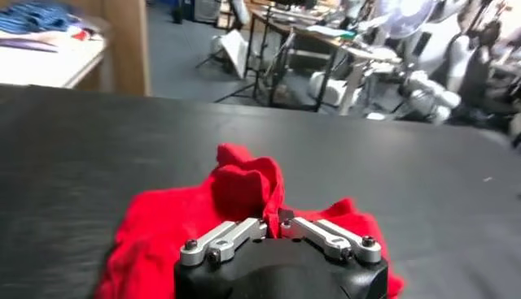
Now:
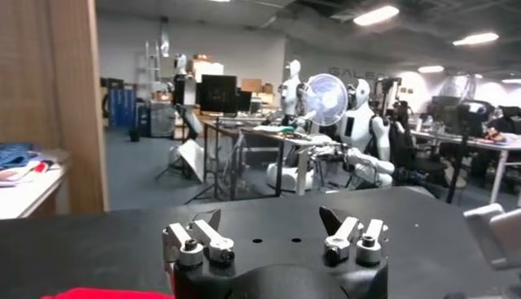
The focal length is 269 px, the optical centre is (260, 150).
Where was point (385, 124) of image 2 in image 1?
[470, 48]
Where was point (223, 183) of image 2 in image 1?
[263, 84]
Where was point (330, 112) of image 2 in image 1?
[406, 21]
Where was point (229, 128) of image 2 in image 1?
[279, 24]
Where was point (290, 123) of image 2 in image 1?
[349, 29]
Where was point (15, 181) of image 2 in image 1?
[57, 47]
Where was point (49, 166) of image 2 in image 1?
[90, 35]
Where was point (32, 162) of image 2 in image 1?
[72, 28]
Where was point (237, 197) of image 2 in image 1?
[275, 102]
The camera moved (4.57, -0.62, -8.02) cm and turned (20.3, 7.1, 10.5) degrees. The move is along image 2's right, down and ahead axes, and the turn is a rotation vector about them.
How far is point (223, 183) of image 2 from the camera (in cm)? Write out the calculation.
Match in image 1: (263, 84)
Lens distortion: small
With the camera's turn undone = (263, 84) rotated by (-20.3, -7.1, -10.5) degrees = (226, 184)
Shift in x = 226 - 223 = 3 px, too small to triangulate
Depth ≈ 283.3 cm
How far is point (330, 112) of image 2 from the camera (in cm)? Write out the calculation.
Match in image 1: (406, 21)
Lens distortion: small
With the camera's turn undone = (406, 21) rotated by (-20.3, -7.1, -10.5) degrees = (339, 111)
Shift in x = 339 - 330 = 9 px, too small to triangulate
Depth ≈ 184.7 cm
